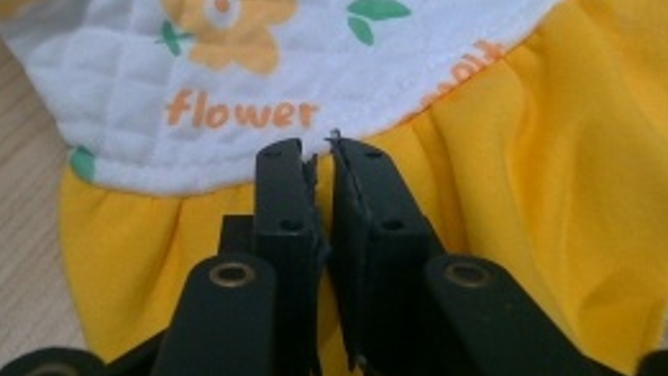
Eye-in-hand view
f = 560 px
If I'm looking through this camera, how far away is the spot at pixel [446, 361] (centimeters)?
6.5cm
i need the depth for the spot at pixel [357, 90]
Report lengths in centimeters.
10.2cm
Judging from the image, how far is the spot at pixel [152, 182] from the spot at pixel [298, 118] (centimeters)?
2.8cm
